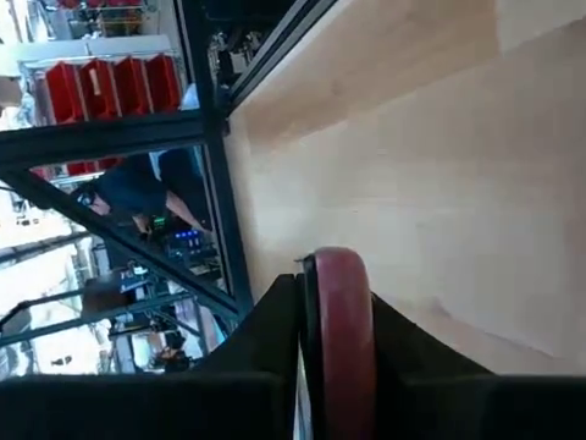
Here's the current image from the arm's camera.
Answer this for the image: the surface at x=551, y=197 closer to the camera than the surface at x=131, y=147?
yes
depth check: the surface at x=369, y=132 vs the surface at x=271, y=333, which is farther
surface at x=369, y=132
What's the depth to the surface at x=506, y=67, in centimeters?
11.4
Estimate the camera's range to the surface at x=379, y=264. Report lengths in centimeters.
20.1
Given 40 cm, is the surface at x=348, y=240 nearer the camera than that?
yes
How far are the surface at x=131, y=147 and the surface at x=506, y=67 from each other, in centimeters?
42.5
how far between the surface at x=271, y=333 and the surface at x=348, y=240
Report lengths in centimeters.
16.2
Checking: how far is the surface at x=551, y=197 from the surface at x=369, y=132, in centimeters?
9.1
